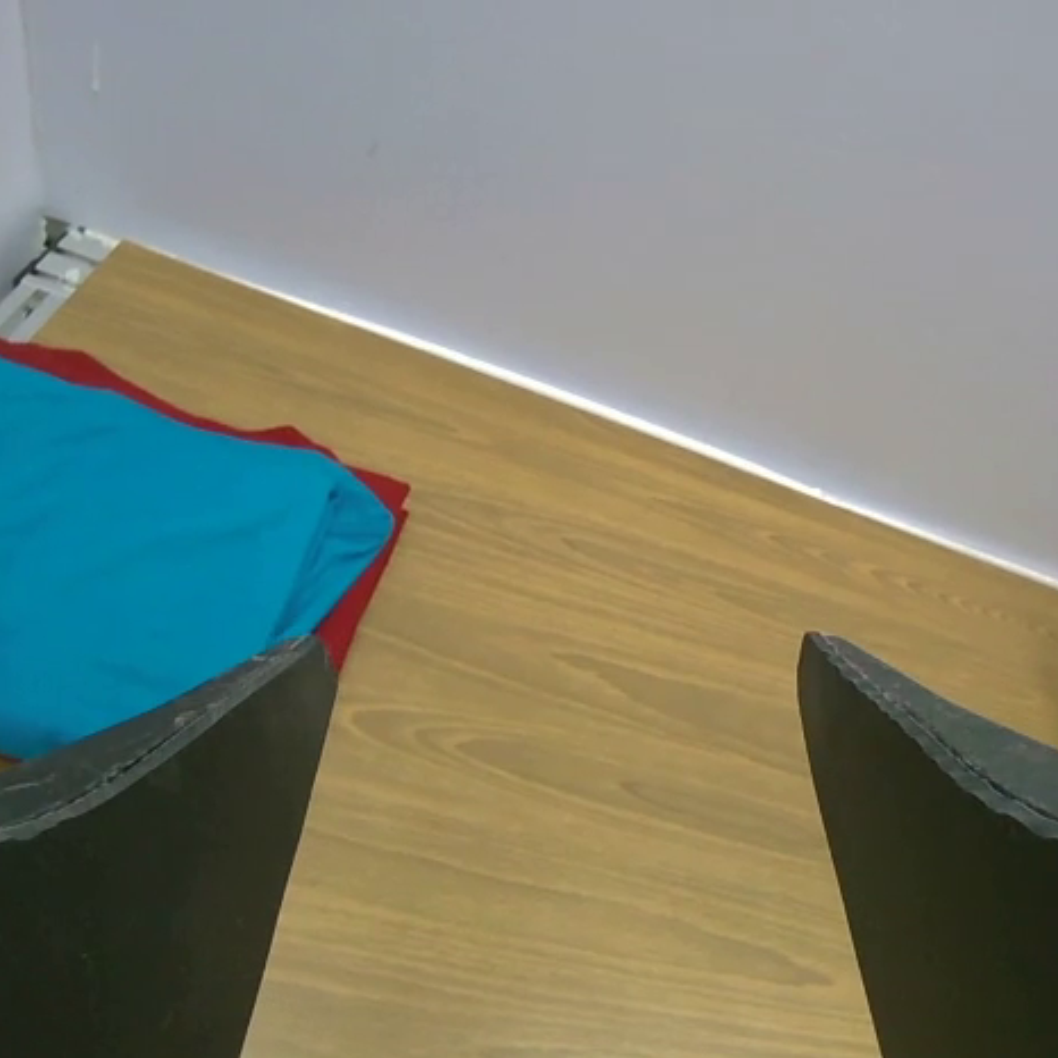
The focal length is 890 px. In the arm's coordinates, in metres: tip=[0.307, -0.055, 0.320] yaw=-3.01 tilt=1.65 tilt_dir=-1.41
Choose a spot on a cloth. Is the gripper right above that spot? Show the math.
Cloth: at (80, 555)
Spot straight below the gripper: below the picture
Gap right in the picture: about -0.158 m
Gap up in the picture: about 0.204 m
Picture right, in the arm's axes = (cos(yaw), sin(yaw)) = (cos(-3.01), sin(-3.01)) = (-0.991, -0.131)
Picture up, in the arm's axes = (-sin(yaw), cos(yaw)) = (0.131, -0.991)
Move = gap right * picture right + gap up * picture up = -0.158 * (-0.991, -0.131) + 0.204 * (0.131, -0.991) = (0.183, -0.181) m
Target = tip + move = (0.307, -0.055) + (0.183, -0.181) = (0.490, -0.236) m
Length of the move = sqrt(0.183^2 + (-0.181)^2) = 0.257 m
Lined up (within 0.02 m)? 0.257 >= 0.02, so no
